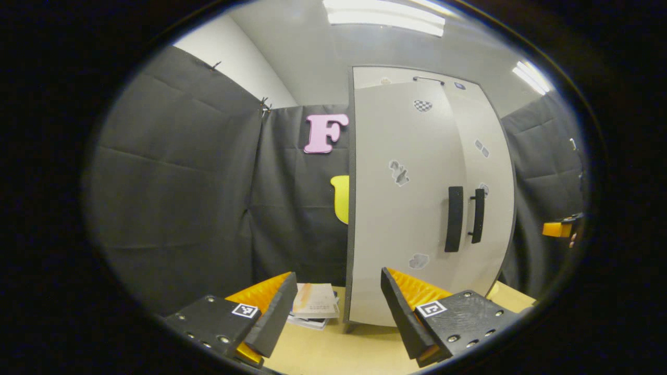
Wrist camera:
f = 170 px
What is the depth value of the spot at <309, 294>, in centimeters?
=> 65.7 centimeters
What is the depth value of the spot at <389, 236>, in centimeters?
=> 37.2 centimeters
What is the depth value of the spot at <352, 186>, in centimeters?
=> 41.5 centimeters
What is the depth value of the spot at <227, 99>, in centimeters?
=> 72.2 centimeters
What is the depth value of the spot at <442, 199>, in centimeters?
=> 33.5 centimeters
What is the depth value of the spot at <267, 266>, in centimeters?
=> 85.8 centimeters
